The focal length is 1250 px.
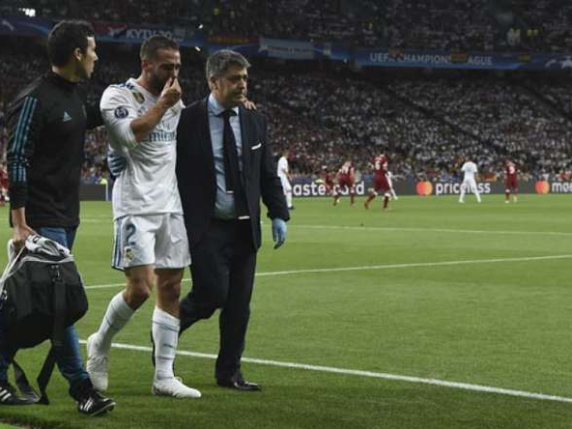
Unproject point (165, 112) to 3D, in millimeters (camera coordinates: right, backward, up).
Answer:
(-722, -7500, 612)

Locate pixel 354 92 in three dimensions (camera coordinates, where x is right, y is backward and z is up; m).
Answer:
(4.25, -77.90, 7.63)

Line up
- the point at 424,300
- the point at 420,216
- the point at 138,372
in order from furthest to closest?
the point at 420,216, the point at 424,300, the point at 138,372

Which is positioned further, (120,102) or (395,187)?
(395,187)

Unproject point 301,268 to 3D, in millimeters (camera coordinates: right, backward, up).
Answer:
(236, -18436, -792)

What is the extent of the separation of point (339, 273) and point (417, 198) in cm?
4030

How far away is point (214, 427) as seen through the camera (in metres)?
6.81

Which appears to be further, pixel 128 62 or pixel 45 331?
pixel 128 62

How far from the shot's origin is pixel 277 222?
27.8 ft

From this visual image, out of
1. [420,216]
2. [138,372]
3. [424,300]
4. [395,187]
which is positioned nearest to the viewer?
[138,372]

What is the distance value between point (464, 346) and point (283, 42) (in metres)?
64.7

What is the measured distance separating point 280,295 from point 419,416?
24.4 feet

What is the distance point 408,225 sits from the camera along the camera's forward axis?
103ft

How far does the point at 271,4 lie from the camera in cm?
7758

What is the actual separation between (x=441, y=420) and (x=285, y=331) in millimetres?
4197

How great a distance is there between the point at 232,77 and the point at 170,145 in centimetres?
60

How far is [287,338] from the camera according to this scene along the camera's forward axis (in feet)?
35.0

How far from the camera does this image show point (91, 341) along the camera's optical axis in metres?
8.09

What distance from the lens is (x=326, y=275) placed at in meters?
17.1

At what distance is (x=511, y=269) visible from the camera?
1805 centimetres

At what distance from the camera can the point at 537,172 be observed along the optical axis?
74041 millimetres

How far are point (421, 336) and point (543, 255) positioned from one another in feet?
34.3

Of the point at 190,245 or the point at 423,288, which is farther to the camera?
the point at 423,288
